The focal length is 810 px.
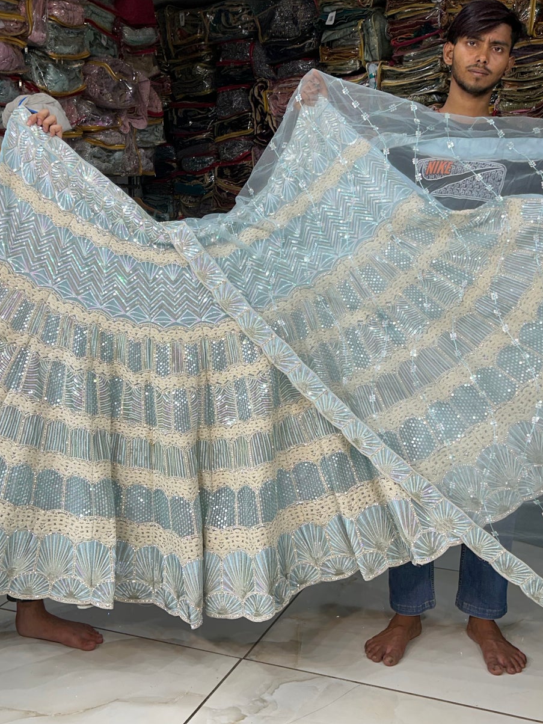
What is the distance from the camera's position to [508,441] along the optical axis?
65.1 inches

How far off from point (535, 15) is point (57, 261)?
3.05 metres

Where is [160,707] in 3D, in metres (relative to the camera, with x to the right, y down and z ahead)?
(-0.22, 0.68, 1.66)

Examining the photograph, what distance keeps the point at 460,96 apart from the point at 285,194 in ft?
2.25

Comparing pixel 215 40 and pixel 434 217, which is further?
pixel 215 40

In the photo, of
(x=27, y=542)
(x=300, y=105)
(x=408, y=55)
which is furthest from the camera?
(x=408, y=55)

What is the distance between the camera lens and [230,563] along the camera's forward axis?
5.43 feet

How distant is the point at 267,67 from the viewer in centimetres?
477

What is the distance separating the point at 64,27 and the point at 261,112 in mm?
1492

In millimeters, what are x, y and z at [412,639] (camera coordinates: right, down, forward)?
(319, 627, 1924)

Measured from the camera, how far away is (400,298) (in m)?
1.73

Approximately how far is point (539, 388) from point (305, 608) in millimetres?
846

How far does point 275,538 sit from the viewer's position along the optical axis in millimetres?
1676

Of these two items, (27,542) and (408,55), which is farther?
(408,55)

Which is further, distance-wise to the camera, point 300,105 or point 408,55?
point 408,55

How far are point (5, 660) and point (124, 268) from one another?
92 cm

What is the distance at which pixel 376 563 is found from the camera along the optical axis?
5.50 feet

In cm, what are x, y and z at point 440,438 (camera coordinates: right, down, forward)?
(34, 15, 167)

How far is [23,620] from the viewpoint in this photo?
192 centimetres

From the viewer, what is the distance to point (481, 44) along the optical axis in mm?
2190

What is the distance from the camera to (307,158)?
1883mm

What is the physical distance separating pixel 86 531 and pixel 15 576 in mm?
163

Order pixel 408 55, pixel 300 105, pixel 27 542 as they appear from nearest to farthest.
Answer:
pixel 27 542 → pixel 300 105 → pixel 408 55
